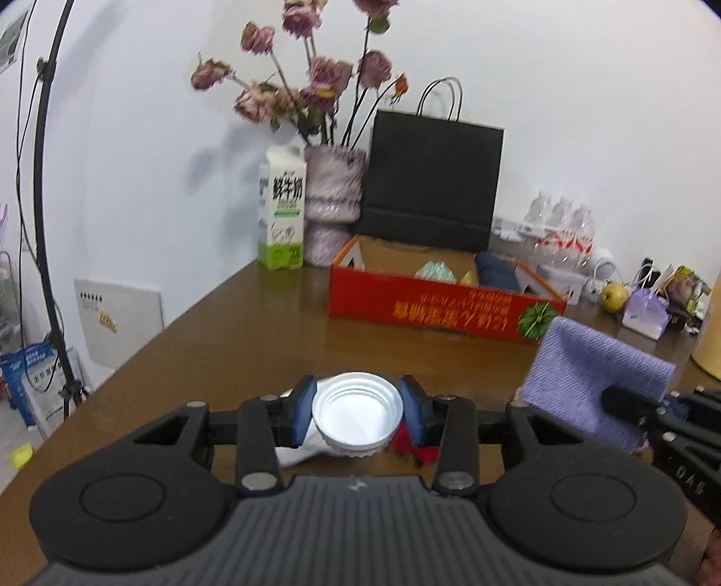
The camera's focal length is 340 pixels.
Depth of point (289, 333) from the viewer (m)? 0.400 m
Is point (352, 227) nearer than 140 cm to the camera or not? yes
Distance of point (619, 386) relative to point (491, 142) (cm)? 53.7 cm
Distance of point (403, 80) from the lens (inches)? 17.8 in
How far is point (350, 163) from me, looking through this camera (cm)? 59.7 cm
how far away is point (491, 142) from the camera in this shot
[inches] 21.8 in
